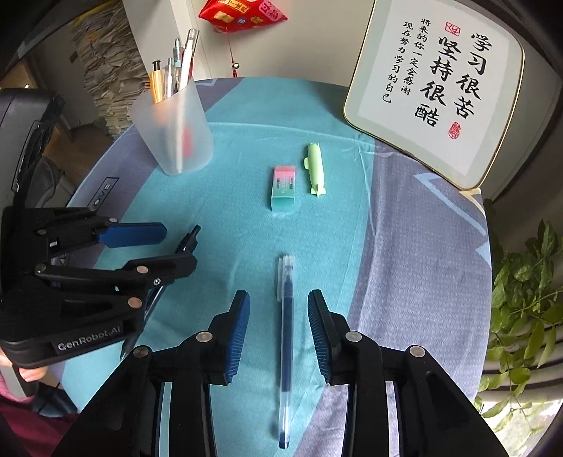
Determine whether the spot at pixel (234, 319) is located at a distance greater than 18 cm from the camera.
No.

Determine whether the spot at pixel (142, 134) is located at a distance greater than 8.9 cm from the camera.
Yes.

Determine whether the spot at pixel (152, 92) is located at a distance greater than 30 cm from the camera.
No.

Determine whether the spot at pixel (340, 136) is located at a distance greater than 10 cm from the camera.
Yes.

Determine whether the spot at pixel (298, 362) is located at a distance greater than 20 cm from the camera.
No.

Determine whether the spot at pixel (321, 225) is located at a distance greater than 10 cm from the camera.
Yes.

Say the depth of the spot at pixel (442, 293).
14.1 cm.

Could you work out the distance between the spot at pixel (442, 293) and the spot at pixel (234, 319)?
16.4 cm.

